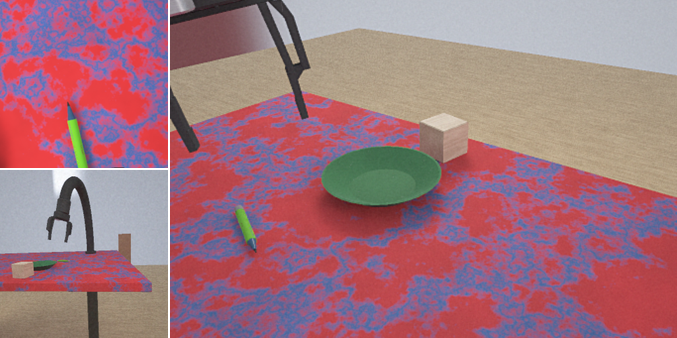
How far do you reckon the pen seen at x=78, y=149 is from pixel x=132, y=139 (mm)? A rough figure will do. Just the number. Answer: 59
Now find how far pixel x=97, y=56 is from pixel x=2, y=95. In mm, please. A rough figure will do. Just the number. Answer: 122
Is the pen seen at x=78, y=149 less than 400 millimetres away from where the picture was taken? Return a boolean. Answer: true
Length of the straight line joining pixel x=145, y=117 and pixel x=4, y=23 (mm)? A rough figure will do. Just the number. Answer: 199
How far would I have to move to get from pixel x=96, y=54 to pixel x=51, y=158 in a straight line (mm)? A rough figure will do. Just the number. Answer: 130
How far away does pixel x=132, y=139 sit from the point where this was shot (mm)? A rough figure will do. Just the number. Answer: 231
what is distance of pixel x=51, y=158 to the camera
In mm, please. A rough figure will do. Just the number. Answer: 230
